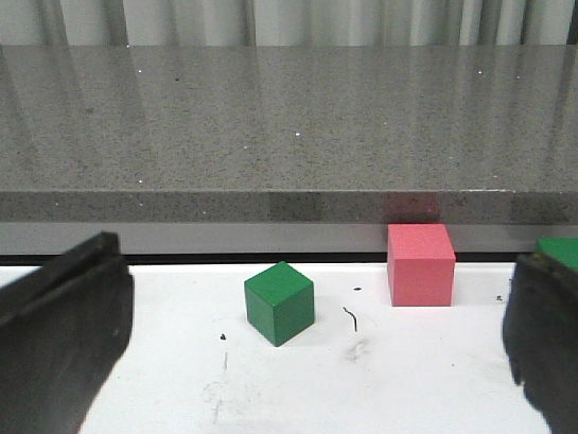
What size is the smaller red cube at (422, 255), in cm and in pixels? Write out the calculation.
Physical size: about 8.1 cm
Edge pixels: (422, 224), (422, 305)
Size in pixels = 305 - 224 = 81 px
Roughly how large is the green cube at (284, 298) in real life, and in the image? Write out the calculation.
Physical size: about 7.3 cm
Edge pixels: (249, 322), (310, 281)
Size in pixels = sqrt((310 - 249)^2 + (322 - 281)^2) = 73 px
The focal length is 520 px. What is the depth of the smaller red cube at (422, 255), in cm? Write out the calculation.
Distance = focal length * physical size / size in pixels = 520 * 8.1 / 81 = 52.0 cm
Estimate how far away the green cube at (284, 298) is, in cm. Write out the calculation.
Distance = focal length * physical size / size in pixels = 520 * 7.3 / 73 = 52.0 cm
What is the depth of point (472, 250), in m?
0.587
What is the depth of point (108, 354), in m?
0.091
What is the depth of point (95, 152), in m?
0.639
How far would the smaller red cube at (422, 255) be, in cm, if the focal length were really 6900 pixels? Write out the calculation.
Distance = focal length * physical size / size in pixels = 6900 * 8.1 / 81 = 690.0 cm
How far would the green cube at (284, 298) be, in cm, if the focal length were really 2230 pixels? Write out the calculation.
Distance = focal length * physical size / size in pixels = 2230 * 7.3 / 73 = 223.0 cm
